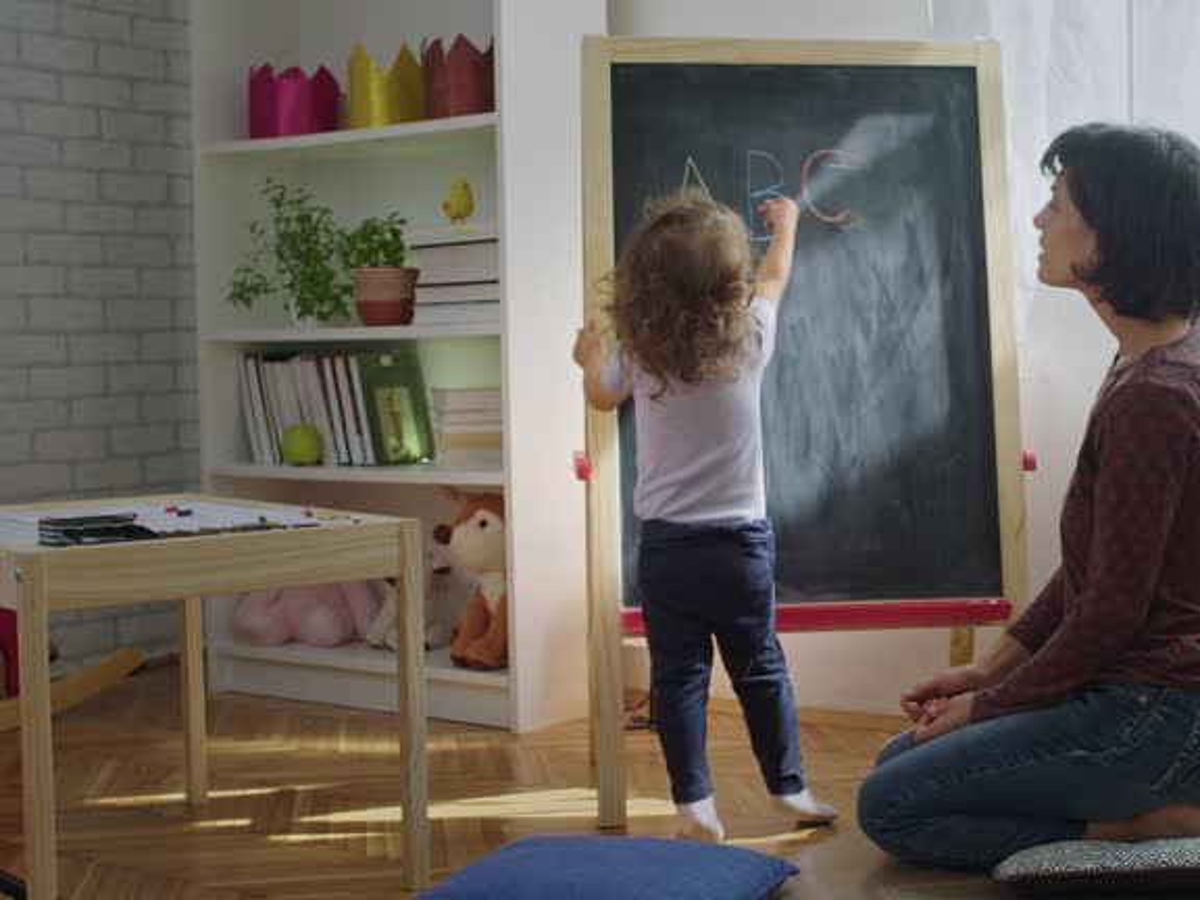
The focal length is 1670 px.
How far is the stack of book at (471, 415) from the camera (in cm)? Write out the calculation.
Edge pixels: (432, 419), (503, 419)
True size ≈ 17.2 cm
Size in pixels = 503 - 432 = 71 px
Depth = focal length · true size / size in pixels = 1670 · 17.2 / 71 = 404.6 cm
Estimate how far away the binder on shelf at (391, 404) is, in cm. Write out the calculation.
Edge pixels: (386, 349), (406, 464)
True size ≈ 29.1 cm
Size in pixels = √((406 - 386)² + (464 - 349)²) = 117 px
Depth = focal length · true size / size in pixels = 1670 · 29.1 / 117 = 415.4 cm
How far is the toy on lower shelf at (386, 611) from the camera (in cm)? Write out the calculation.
Edge pixels: (428, 547), (427, 649)
True size ≈ 25.5 cm
Size in pixels = √((428 - 427)² + (649 - 547)²) = 102 px
Depth = focal length · true size / size in pixels = 1670 · 25.5 / 102 = 417.5 cm
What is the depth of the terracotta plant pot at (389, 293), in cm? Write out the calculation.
Edge pixels: (353, 296), (415, 296)
True size ≈ 15.1 cm
Size in pixels = 415 - 353 = 62 px
Depth = focal length · true size / size in pixels = 1670 · 15.1 / 62 = 406.7 cm
